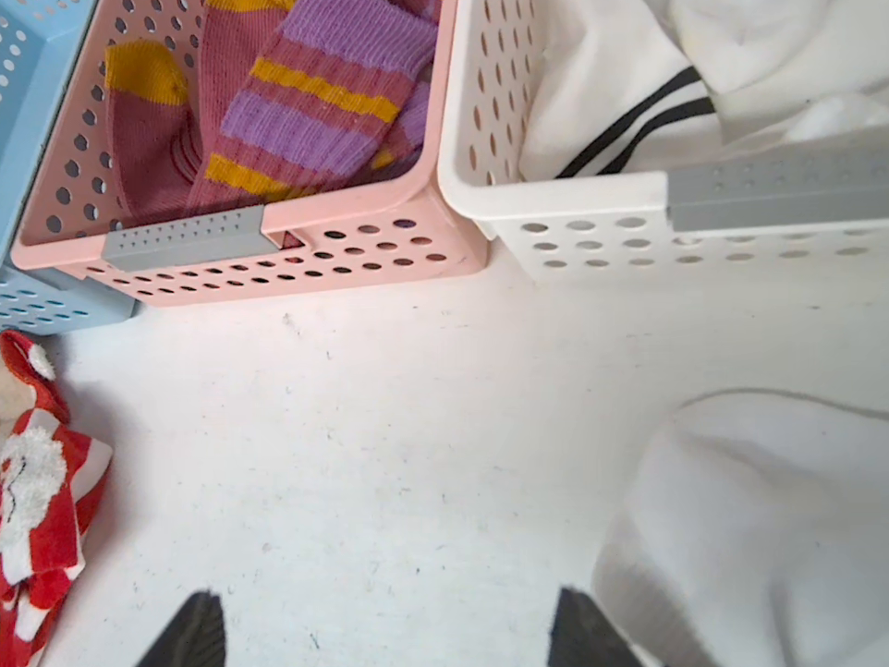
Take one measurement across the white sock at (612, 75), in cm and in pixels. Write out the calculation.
Real span ~ 6.1 cm
Edges: (546, 63), (707, 93)
Span in the image = sqrt((707 - 546)**2 + (93 - 63)**2) = 164 px
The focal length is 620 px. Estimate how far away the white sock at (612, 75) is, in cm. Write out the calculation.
Distance from the camera = focal length * real span / span in the image = 620 * 6.1 / 164 = 23.1 cm
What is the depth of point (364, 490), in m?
0.252
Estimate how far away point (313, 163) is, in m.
0.282
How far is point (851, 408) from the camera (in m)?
0.192
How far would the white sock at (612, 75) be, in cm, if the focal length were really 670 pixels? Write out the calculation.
Distance from the camera = focal length * real span / span in the image = 670 * 6.1 / 164 = 24.9 cm
